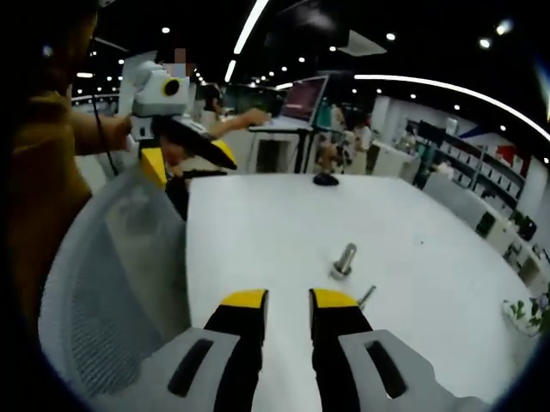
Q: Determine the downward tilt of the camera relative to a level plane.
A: Approx. 30°.
